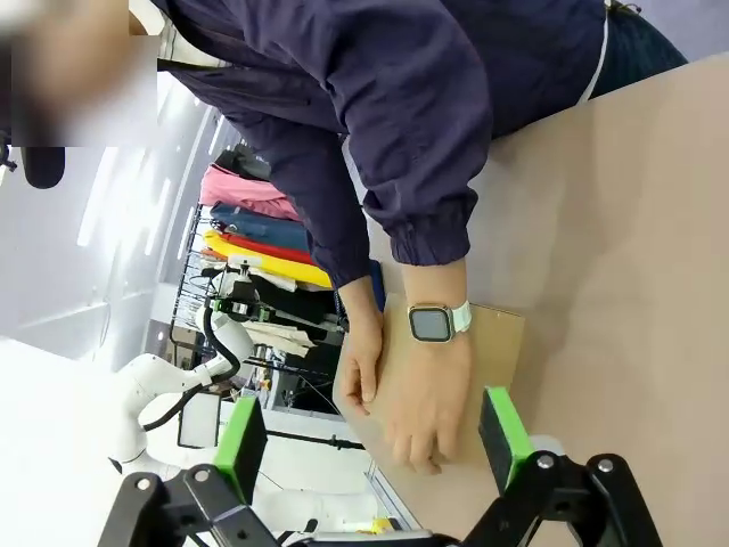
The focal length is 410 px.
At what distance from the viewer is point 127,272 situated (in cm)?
427.2

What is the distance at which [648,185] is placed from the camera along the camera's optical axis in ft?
1.018

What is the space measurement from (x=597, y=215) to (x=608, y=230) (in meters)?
0.025

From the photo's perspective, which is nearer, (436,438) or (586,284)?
(586,284)

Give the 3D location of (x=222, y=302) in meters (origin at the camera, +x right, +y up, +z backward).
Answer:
(-0.314, -0.044, -0.874)

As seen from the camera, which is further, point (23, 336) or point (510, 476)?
point (23, 336)

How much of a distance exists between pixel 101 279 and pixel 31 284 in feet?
4.534

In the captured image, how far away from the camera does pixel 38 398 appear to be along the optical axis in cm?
147.8

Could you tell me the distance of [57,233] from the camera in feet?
7.882

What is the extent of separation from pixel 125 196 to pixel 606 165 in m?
4.312

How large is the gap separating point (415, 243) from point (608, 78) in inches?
14.72

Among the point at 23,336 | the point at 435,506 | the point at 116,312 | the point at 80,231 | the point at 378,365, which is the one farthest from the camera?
the point at 116,312

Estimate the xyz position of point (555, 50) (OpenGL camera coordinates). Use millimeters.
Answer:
(239, 292, -424)

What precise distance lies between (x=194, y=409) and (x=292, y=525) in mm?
507

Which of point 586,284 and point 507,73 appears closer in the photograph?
point 586,284

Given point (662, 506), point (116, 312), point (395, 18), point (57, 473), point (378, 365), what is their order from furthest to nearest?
point (116, 312) > point (57, 473) > point (378, 365) > point (395, 18) > point (662, 506)

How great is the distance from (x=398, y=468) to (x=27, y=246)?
8.871 feet

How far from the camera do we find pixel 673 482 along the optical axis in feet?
0.720

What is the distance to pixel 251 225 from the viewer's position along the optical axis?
1.984 m

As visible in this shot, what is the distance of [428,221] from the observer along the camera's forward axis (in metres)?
0.361

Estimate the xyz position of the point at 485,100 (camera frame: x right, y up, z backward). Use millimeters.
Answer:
(100, 151, -312)

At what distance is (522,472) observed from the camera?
0.095m

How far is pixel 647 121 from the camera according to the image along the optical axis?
12.44 inches
